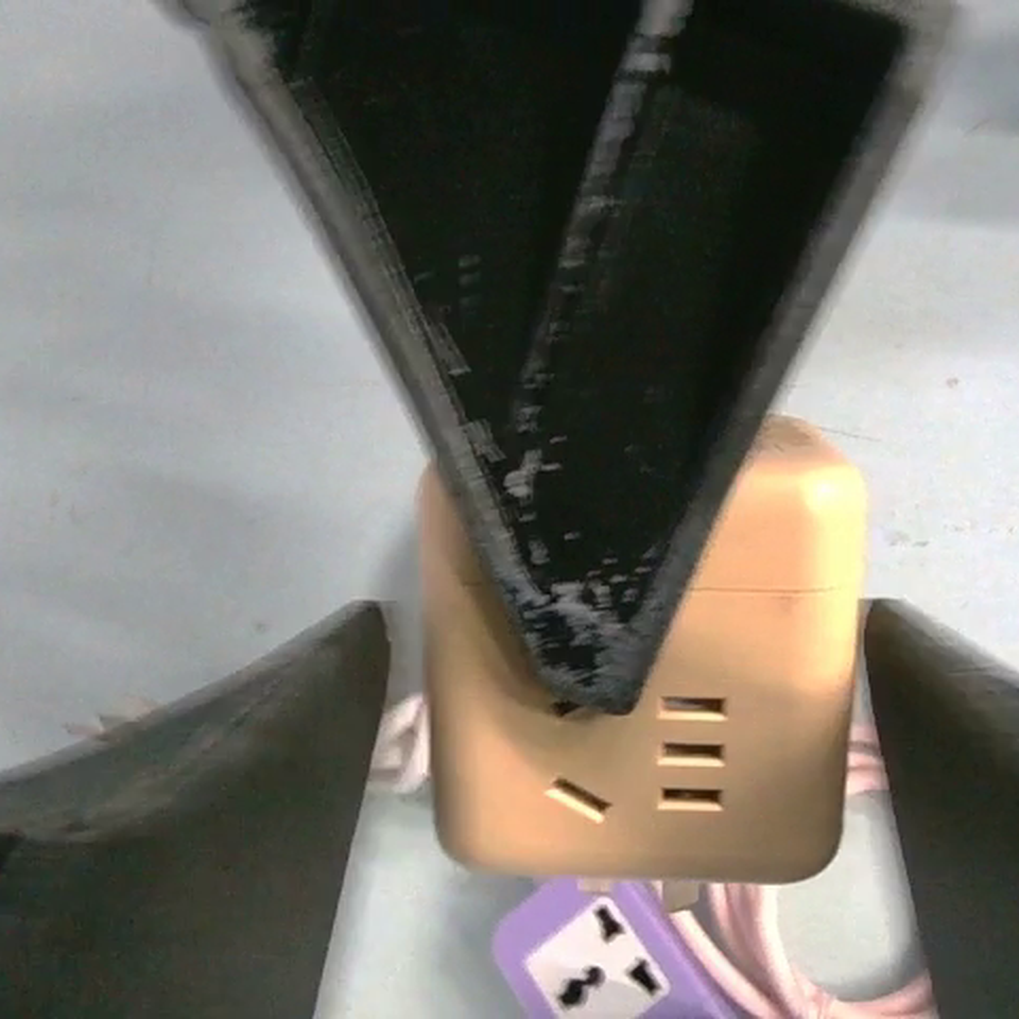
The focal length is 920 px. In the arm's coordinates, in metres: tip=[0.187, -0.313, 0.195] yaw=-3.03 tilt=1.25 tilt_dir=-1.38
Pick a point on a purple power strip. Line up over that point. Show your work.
Purple power strip: pixel (593, 960)
Spot straight below the gripper: (626, 620)
Error right in the image ≈ -0.047 m
Error up in the image ≈ -0.066 m
Image right, in the arm's axes = (cos(yaw), sin(yaw)) = (cos(-3.03), sin(-3.03)) = (-0.994, -0.111)
Image up, in the arm's axes = (-sin(yaw), cos(yaw)) = (0.111, -0.994)
Move = error right · image right + error up · image up = -0.047 · (-0.994, -0.111) + (-0.066) · (0.111, -0.994) = (0.039, 0.071) m
New position = tip + move = (0.187, -0.313) + (0.039, 0.071) = (0.226, -0.242) m
Distance to move = √(0.039² + 0.071²) = 0.081 m
Lined up already (within 0.02 m)? 0.081 ≥ 0.02, so no
